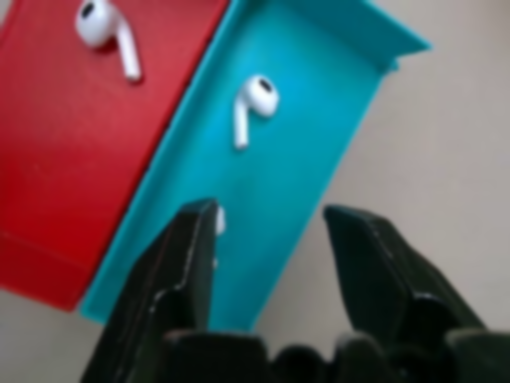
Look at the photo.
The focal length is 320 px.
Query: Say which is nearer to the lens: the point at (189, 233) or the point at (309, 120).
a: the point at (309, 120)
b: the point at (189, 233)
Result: b
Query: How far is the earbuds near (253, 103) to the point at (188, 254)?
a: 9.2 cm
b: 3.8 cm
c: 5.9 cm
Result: a
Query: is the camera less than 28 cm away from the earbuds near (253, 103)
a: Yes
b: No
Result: a
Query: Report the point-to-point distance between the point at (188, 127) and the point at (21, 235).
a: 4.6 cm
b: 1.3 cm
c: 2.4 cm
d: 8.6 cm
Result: d
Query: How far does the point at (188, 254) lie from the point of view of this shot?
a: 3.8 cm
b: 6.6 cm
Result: b
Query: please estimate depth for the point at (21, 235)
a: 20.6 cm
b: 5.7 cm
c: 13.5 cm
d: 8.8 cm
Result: c
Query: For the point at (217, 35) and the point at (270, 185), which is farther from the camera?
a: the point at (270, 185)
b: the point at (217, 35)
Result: a
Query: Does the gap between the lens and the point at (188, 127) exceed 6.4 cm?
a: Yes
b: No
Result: a
